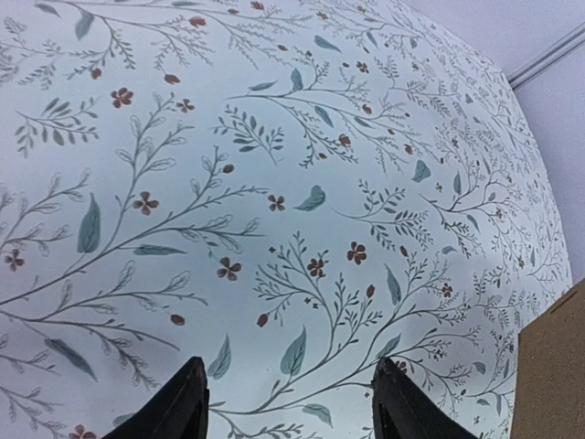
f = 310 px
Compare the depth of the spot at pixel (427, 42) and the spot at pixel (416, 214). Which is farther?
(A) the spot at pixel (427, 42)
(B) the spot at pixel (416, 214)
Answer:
(A)
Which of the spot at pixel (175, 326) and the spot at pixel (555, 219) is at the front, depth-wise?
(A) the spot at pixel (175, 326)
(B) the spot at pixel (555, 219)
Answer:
(A)
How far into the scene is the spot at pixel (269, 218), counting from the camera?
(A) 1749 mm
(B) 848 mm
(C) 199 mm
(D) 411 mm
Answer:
(C)
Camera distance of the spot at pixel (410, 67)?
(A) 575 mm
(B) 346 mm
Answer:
(B)
